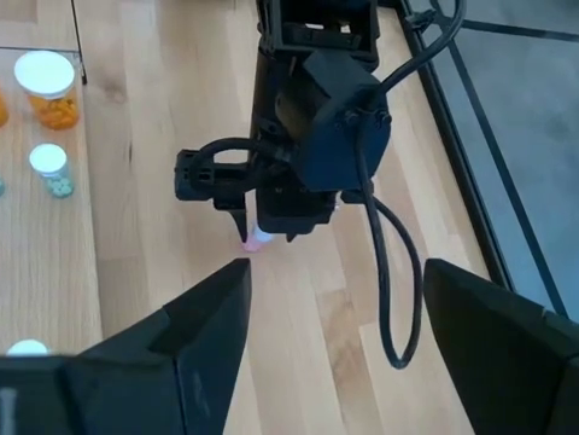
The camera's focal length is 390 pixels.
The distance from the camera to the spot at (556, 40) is 2.670 metres.
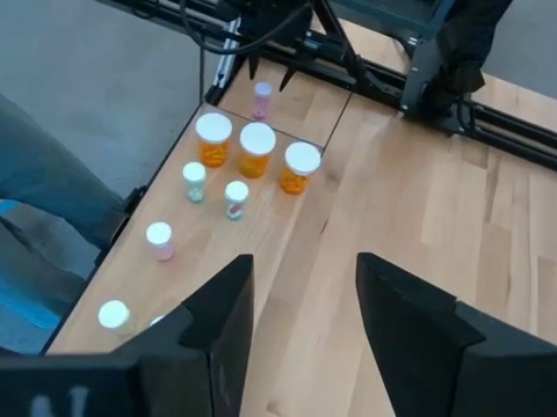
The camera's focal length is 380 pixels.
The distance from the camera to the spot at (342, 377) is 0.468 metres.
